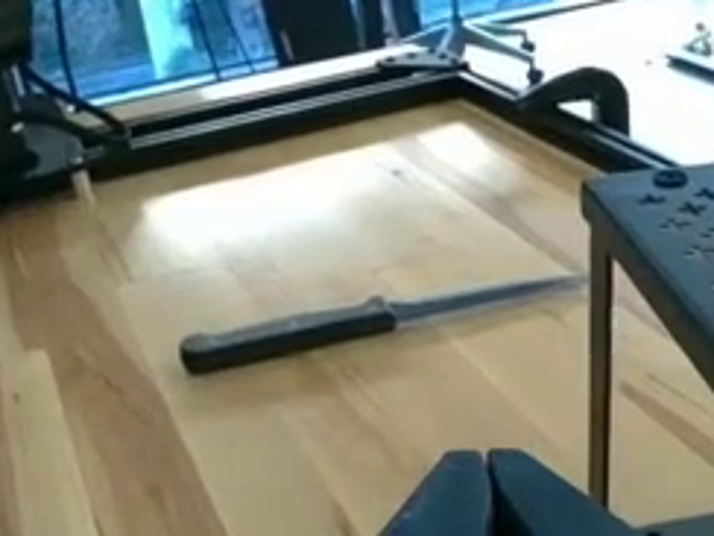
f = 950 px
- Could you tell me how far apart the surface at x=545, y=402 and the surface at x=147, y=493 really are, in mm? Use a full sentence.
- Measured in 3D, the distance from the surface at x=545, y=402 to the surface at x=147, y=493 is 172 mm.
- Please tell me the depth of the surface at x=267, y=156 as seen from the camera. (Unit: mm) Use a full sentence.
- The estimated depth of the surface at x=267, y=156 from the camera is 726 mm.
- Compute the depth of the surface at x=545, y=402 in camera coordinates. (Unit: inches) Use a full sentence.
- The distance between the lens and the surface at x=545, y=402 is 16.1 in.
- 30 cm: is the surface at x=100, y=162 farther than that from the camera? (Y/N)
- Y
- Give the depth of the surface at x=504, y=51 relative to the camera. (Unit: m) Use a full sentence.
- Measured from the camera, the surface at x=504, y=51 is 3.654 m away.
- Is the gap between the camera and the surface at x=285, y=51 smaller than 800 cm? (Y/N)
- Y
